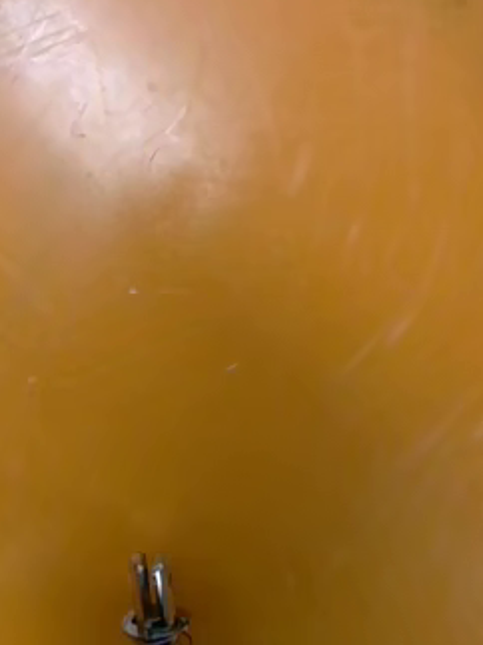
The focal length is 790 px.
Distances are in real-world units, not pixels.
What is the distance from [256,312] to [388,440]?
0.086 feet

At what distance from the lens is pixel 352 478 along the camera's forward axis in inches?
4.46

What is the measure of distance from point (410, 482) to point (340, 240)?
1.41 inches

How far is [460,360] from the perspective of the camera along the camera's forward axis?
0.113 meters

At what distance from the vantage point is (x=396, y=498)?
114 mm

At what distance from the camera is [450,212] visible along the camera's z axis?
0.365 ft

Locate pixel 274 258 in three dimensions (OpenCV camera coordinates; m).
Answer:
(0.004, -0.008, 0.109)

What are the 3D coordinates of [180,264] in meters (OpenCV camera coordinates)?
(-0.008, -0.008, 0.108)

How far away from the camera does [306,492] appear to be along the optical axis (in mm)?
113

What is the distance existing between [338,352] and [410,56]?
0.040 m

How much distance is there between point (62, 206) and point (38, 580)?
0.176 ft

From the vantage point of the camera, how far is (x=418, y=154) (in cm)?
11.0

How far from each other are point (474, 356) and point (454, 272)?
12mm

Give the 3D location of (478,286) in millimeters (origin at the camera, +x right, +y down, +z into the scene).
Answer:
(32, -5, 113)

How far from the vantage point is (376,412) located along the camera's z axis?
0.113m

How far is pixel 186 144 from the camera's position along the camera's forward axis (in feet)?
0.350

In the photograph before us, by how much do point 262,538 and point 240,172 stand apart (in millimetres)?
51

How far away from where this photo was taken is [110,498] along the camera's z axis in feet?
0.360
